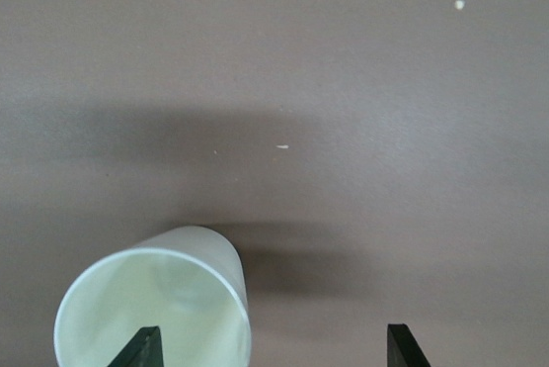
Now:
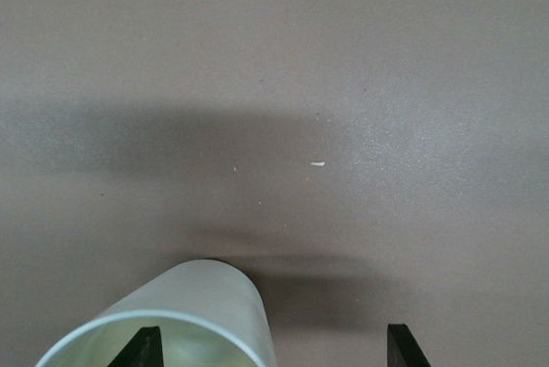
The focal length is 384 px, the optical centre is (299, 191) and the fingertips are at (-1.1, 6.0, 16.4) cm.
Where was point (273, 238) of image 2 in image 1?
[248, 208]
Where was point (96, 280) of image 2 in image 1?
[103, 245]
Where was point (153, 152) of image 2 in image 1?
[148, 140]
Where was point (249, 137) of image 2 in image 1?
[226, 126]
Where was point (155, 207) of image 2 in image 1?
[151, 184]
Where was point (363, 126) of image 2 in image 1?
[319, 115]
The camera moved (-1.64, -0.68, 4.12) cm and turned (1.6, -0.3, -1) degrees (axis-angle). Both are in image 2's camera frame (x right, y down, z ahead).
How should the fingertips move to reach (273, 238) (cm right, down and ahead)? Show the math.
Same point in image 1: (248, 208)
Lens distortion: small
Corrected for the turn = (248, 208) rotated by (-1.6, 0.3, 1) degrees = (250, 218)
Disparity in x = 250 - 273 = -23 px
Pixels from centre = 250 - 299 = -49 px
Depth = (focal length * move right - pixels from centre * move ahead) / disparity = (384 * (-1.64) - (-49) * 4.12) / (-23) = (-629.76 - (-201.88)) / (-23) = -427.88 / (-23) = 18.6 cm
Right of the camera = (x - centre x) * depth / focal length = (273 - 299) * 18.6 / 384 = -1.3 cm
Down from the camera = (y - centre y) * depth / focal length = (238 - 191) * 18.6 / 384 = 2.3 cm
Offset = (right, down, depth) - fingertips = (-1.3, 2.3, 18.6) - (-1.1, 6.0, 16.4) = (-0.2, -3.7, 2.2) cm
Between the fingers? no
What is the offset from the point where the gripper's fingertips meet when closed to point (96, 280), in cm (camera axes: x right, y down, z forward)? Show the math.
Same point in image 1: (103, 245)
Lens distortion: small
Corrected for the turn = (103, 245) rotated by (-1.6, 0.3, 1) degrees = (104, 252)
Disparity in y = 252 - 280 = -28 px
Pixels from centre = 252 - 191 = 61 px
Depth = (focal length * move down - pixels from centre * move ahead) / disparity = (384 * (-0.68) - 61 * 4.12) / (-28) = (-261.12 - 251.32) / (-28) = -512.44 / (-28) = 18.3 cm
Right of the camera = (x - centre x) * depth / focal length = (96 - 299) * 18.3 / 384 = -9.7 cm
Down from the camera = (y - centre y) * depth / focal length = (280 - 191) * 18.3 / 384 = 4.2 cm
Offset = (right, down, depth) - fingertips = (-9.7, 4.2, 18.3) - (-1.1, 6.0, 16.4) = (-8.6, -1.8, 1.9) cm
Between the fingers? no
